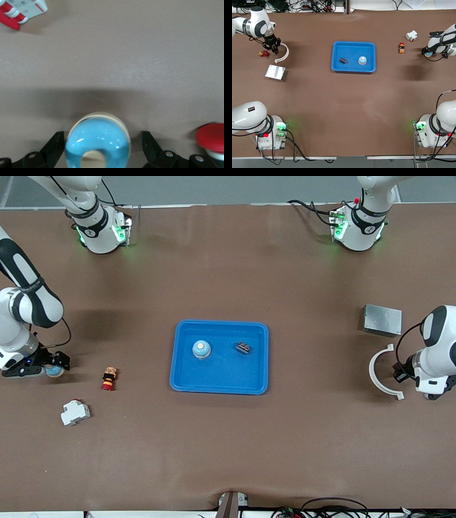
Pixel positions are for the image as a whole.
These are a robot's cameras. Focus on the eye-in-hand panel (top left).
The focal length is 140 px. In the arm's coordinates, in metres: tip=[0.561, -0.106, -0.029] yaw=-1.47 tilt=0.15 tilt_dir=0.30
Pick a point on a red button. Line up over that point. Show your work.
Red button: pixel (212, 138)
Going straight down, the gripper lands at: (103, 133)
Error right in the image ≈ 0.099 m
Error up in the image ≈ 0.009 m (as if seen from straight overhead; perspective puts the point's pixel below the landing spot)
Image right, in the arm's axes = (cos(yaw), sin(yaw)) = (cos(-1.47), sin(-1.47)) = (0.101, -0.995)
Image up, in the arm's axes = (-sin(yaw), cos(yaw)) = (0.995, 0.101)
Move = error right × image right + error up × image up = 0.099 × (0.101, -0.995) + 0.009 × (0.995, 0.101) = (0.019, -0.098) m
New position = tip + move = (0.561, -0.106) + (0.019, -0.098) = (0.580, -0.204) m
Distance to move = √(0.019² + (-0.098)²) = 0.100 m
Lined up before moving (within 0.02 m)? 0.100 ≥ 0.02, so no
